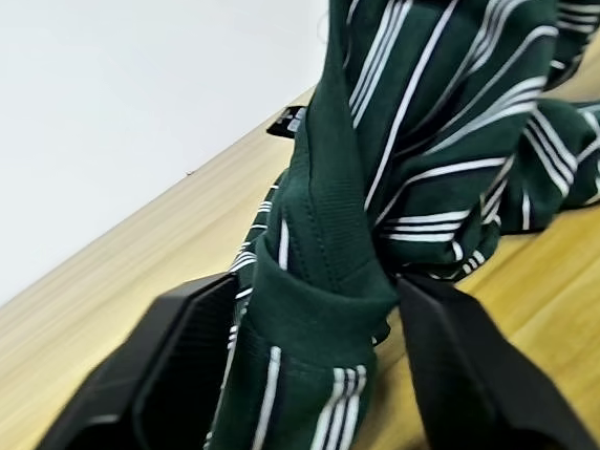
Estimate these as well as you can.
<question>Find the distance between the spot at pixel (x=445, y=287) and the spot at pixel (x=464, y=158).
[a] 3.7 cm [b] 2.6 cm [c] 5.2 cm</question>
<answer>[c]</answer>
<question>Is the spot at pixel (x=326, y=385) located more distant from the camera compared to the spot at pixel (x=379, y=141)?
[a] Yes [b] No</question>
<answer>[b]</answer>
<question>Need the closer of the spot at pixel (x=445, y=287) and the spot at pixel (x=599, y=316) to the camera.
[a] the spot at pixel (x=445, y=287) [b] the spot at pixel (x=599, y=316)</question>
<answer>[a]</answer>
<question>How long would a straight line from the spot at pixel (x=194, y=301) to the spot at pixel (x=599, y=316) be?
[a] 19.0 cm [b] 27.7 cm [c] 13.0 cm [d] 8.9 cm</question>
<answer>[c]</answer>
